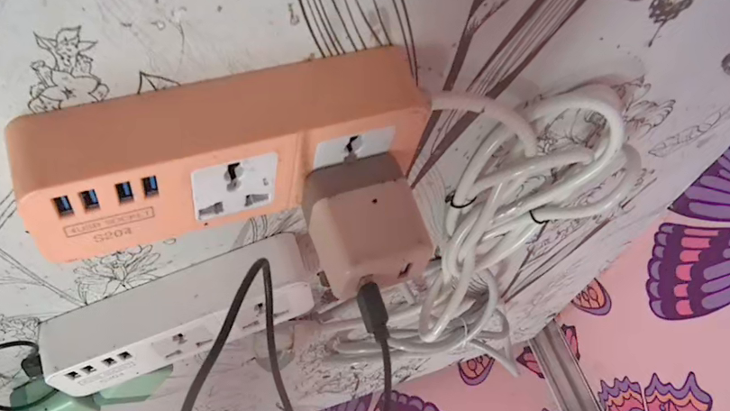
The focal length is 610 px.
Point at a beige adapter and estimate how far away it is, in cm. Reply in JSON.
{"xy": [360, 233], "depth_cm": 23.7}
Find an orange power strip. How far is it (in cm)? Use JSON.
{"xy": [212, 166], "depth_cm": 22.6}
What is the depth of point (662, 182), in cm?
47.8
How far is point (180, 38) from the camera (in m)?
0.210
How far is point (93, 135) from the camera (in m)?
0.215
